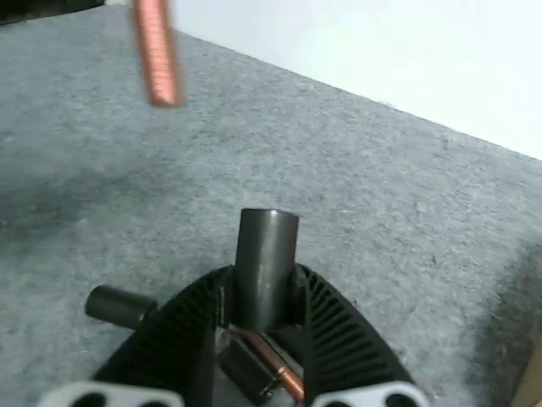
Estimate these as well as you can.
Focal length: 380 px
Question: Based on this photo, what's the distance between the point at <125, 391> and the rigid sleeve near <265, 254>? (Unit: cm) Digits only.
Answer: 6.0

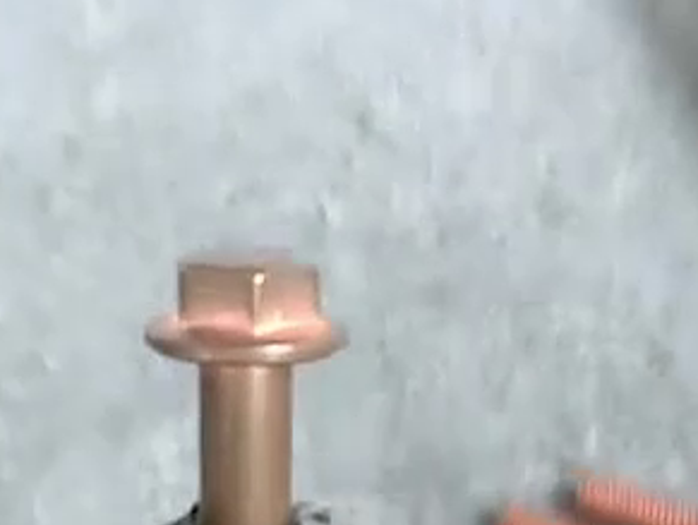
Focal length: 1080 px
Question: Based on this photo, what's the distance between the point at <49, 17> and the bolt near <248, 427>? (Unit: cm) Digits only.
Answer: 27.4

